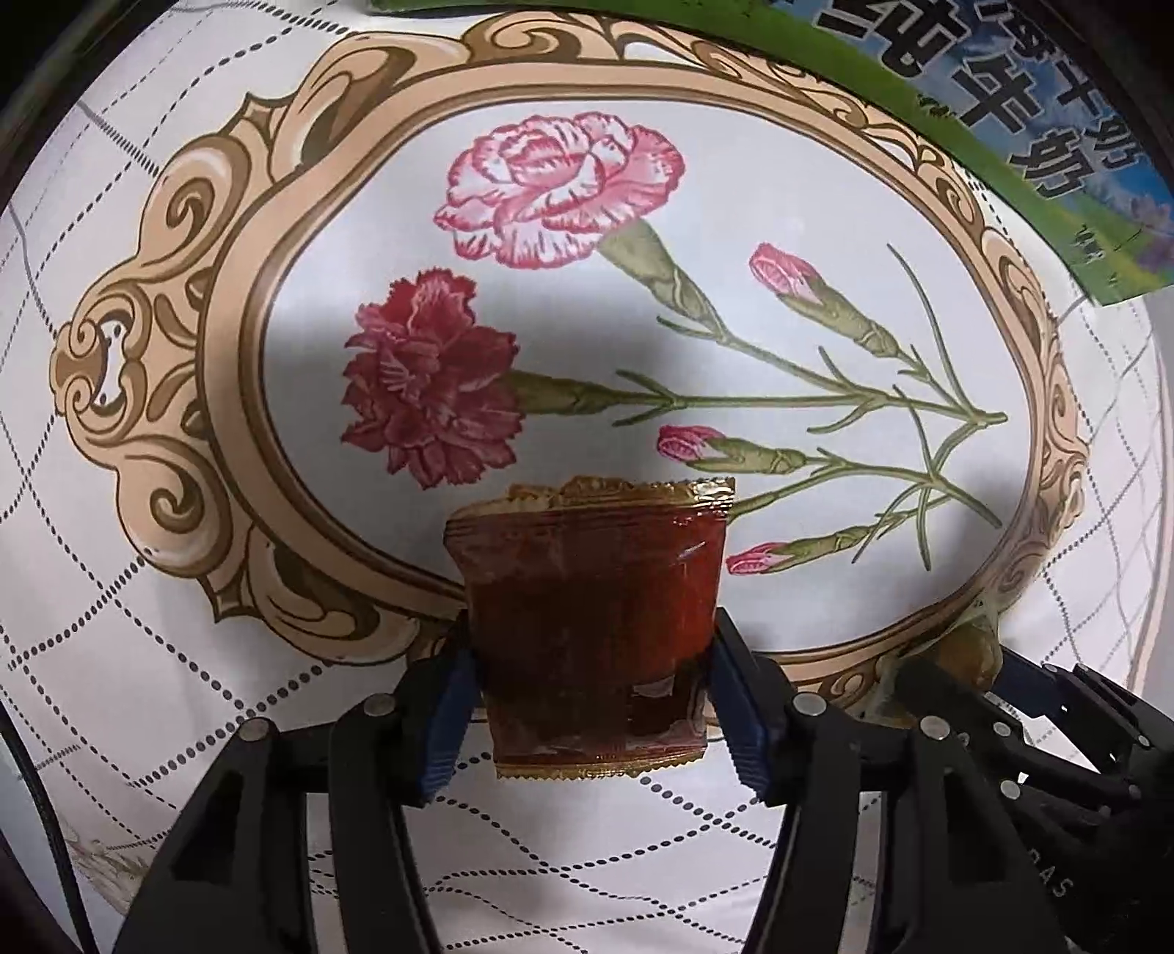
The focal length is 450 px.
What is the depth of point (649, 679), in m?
0.099
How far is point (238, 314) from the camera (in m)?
0.071
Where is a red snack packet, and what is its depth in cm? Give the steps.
Pixel: (591, 610)
Opposite edges: (469, 627), (715, 627)
Apparent size = 715 − 469 = 246 px
Physical size ≈ 5.6 cm
Distance = focal length × physical size ÷ apparent size = 450 × 5.6 ÷ 246 = 10.2 cm
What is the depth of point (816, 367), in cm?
8.4
